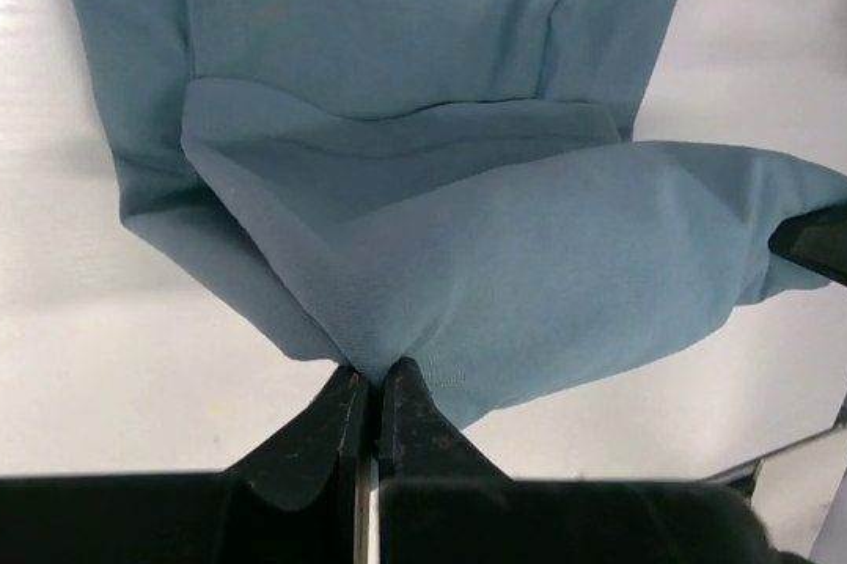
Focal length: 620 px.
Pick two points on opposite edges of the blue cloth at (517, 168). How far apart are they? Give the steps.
True span ≈ 27.6 cm
Edge pixels: (117, 168), (824, 168)
Apparent span = 824 - 117 = 707 px
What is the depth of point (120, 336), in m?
0.288
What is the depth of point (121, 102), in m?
0.237
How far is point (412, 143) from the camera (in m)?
0.290
